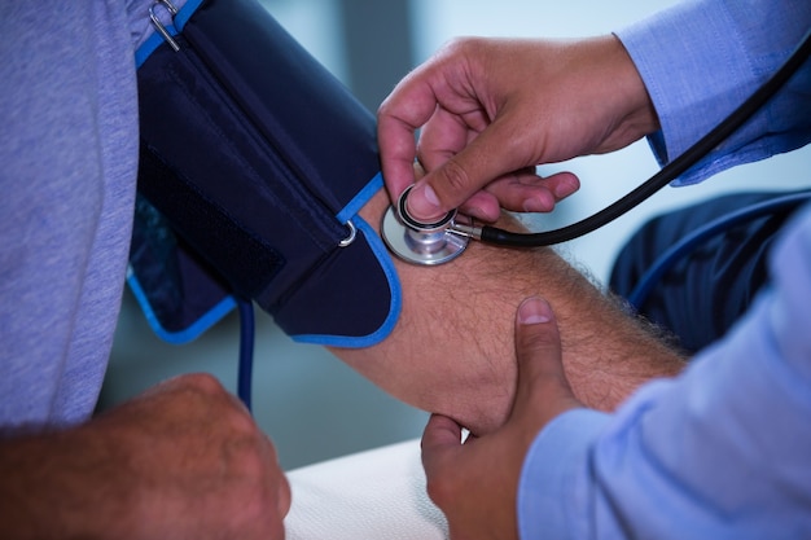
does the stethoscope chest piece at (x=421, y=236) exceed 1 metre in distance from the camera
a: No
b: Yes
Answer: a
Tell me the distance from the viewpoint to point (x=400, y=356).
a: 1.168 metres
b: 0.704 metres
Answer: b
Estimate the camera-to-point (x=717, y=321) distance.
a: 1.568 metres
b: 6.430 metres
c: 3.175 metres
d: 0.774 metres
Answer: d
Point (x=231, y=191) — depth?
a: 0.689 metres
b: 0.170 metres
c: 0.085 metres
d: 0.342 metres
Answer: a
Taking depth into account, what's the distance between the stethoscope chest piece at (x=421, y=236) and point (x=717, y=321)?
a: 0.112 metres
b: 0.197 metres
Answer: b
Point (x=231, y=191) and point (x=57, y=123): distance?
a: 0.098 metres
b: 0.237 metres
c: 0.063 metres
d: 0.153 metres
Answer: a
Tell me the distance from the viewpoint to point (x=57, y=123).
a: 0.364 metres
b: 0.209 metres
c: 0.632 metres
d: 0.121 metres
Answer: c
